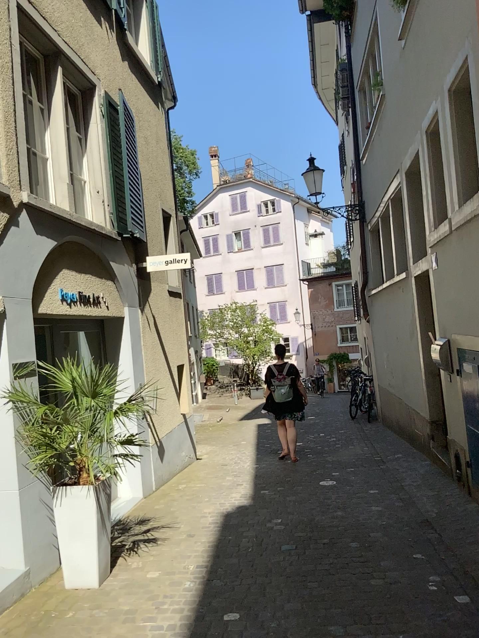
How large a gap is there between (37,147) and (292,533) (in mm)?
3805

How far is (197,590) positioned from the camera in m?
3.42

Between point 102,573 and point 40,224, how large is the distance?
2.68 meters

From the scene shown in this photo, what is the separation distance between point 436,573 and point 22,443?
293 centimetres

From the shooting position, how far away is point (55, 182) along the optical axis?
4.64m

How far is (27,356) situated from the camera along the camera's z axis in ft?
12.9

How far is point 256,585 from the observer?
3.41 metres

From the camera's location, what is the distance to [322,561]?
3750mm

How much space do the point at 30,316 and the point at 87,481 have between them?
1.28 metres

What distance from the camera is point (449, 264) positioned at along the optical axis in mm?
4660

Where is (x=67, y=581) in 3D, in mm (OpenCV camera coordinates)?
(-1207, 1840, 3705)

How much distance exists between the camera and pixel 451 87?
429 centimetres

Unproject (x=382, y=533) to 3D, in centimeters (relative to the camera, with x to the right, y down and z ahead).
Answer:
(112, 171, 420)

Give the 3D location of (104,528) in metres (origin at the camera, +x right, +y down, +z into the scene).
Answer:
(-0.96, 1.50, 3.77)

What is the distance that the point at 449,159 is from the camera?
444 cm

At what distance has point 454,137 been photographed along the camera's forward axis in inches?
169
